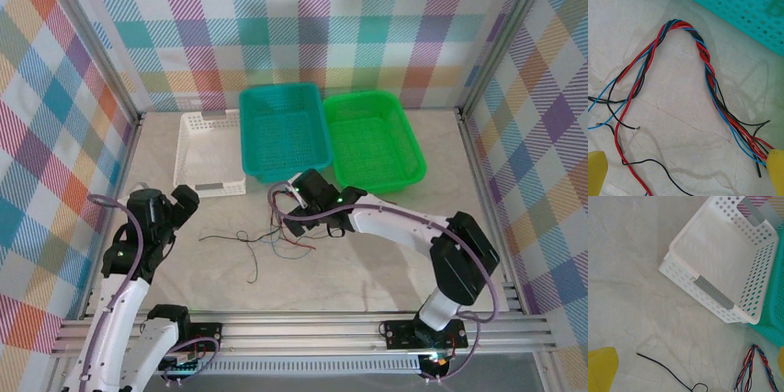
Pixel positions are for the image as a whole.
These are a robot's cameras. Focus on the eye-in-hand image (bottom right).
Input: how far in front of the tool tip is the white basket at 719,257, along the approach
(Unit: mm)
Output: 337 mm.
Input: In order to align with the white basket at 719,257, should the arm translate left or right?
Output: Right.
